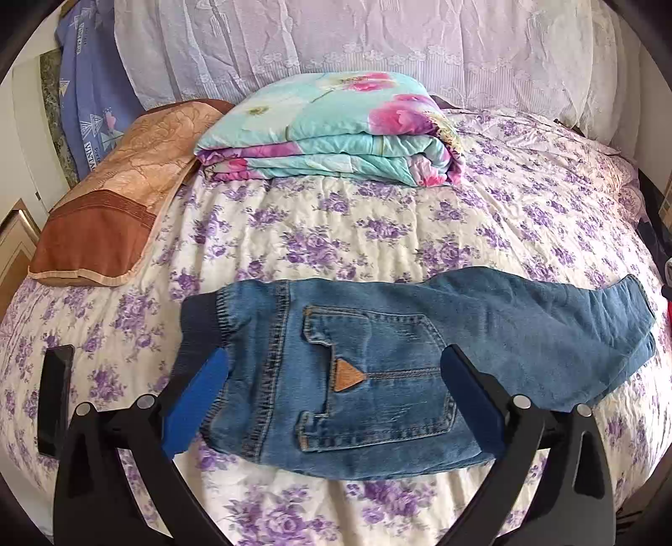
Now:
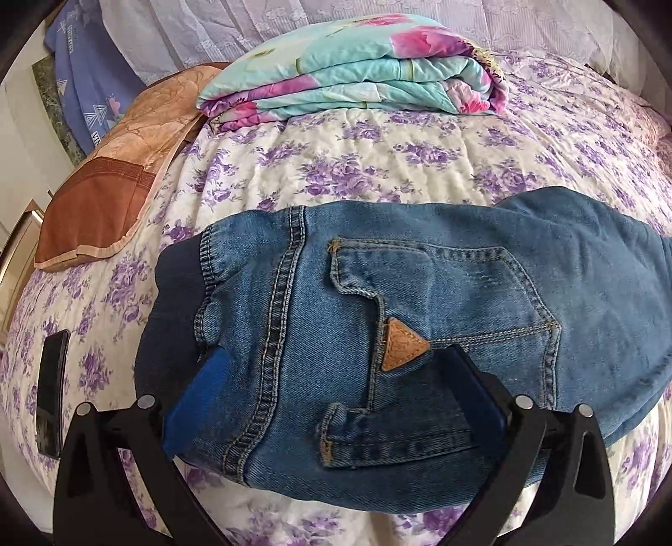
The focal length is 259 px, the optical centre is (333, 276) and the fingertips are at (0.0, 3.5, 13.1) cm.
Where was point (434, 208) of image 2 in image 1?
[378, 285]
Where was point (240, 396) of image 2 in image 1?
[249, 405]
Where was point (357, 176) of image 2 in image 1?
[325, 249]
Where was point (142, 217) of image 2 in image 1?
[145, 255]
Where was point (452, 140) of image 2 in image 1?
[406, 215]
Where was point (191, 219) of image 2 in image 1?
[194, 269]
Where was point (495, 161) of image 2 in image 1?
[438, 236]
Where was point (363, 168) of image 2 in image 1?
[331, 240]
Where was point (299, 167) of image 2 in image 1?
[281, 234]
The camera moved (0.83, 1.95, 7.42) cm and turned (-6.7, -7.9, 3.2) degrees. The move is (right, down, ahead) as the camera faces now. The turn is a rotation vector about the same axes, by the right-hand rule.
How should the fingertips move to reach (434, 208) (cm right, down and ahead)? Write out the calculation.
Same point in image 1: (378, 285)
Lens distortion: too large to triangulate
Estimated depth ≈ 14.5 cm
Right of the camera ≈ 6.2 cm
Down from the camera ≈ -4.1 cm
From the fingertips = (right, down, depth) - fingertips = (6.2, -4.1, 14.5) - (0.0, 3.5, 13.1) = (6.2, -7.6, 1.4) cm
Would the fingertips close on that exact spot? no
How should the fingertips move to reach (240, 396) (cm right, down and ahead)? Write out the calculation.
Same point in image 1: (249, 405)
Lens distortion: noticeable, but triangulation still works here
With the camera's turn undone = (249, 405) rotated by (6.7, 7.9, -3.2) degrees = (296, 369)
Parallax in x = 296 - 240 = 56 px
Pixels from centre = 296 - 333 = -37 px
Depth = (focal length × move right - pixels from centre × move ahead) / parallax = (259 × 0.83 - (-37) × 7.42) / 56 = (214.97 - (-274.54)) / 56 = 489.51 / 56 = 8.7 cm
Right of the camera ≈ -3.6 cm
Down from the camera ≈ 4.7 cm
From the fingertips = (right, down, depth) - fingertips = (-3.6, 4.7, 8.7) - (0.0, 3.5, 13.1) = (-3.6, 1.2, -4.4) cm
Would the fingertips close on that exact spot? maybe
